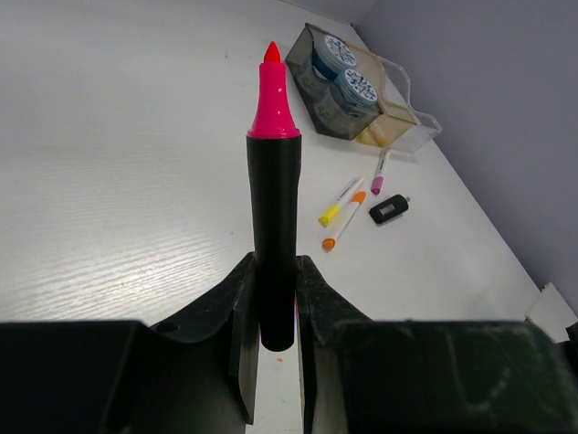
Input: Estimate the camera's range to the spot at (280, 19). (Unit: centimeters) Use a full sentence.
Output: The camera's distance to the spot at (280, 19) comes out to 63.4 cm.
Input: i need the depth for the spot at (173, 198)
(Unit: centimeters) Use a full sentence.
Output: The spot at (173, 198) is at a depth of 30.8 cm.
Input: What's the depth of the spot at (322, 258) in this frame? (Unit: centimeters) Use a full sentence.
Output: The spot at (322, 258) sits 37.2 cm from the camera.
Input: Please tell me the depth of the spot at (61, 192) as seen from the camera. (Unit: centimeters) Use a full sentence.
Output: The camera is separated from the spot at (61, 192) by 25.7 cm.
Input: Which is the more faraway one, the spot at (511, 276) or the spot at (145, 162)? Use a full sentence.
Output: Checking the spot at (511, 276) against the spot at (145, 162), the farther from the camera turns out to be the spot at (511, 276).
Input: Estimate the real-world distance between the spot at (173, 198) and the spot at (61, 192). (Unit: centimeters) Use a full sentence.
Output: The Euclidean distance from the spot at (173, 198) to the spot at (61, 192) measures 8.2 cm.
